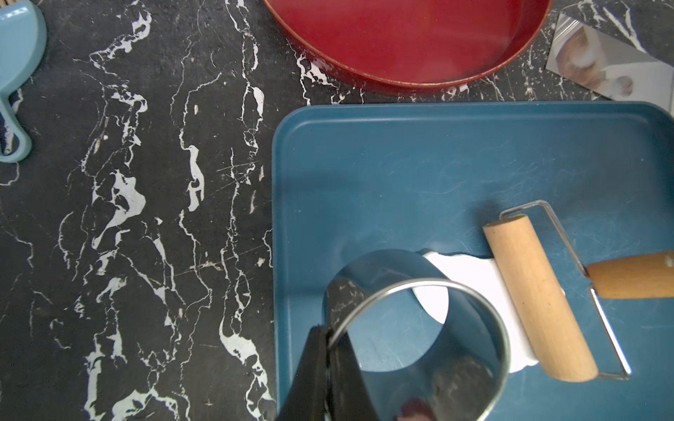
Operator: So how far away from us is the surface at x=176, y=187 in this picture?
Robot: 19.1 cm.
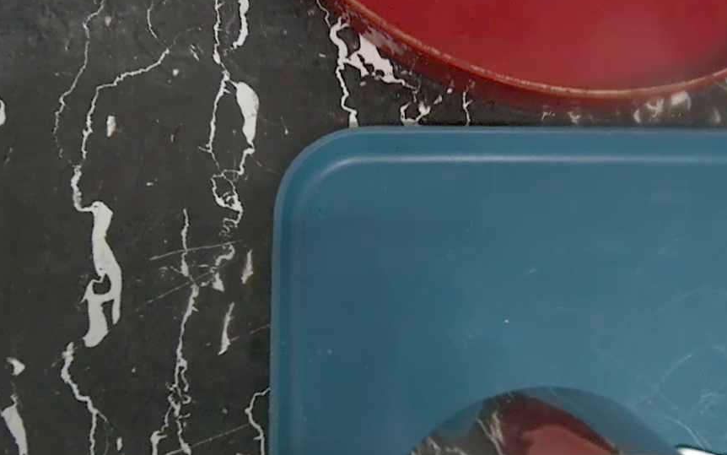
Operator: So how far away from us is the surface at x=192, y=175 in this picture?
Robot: 23.1 cm.
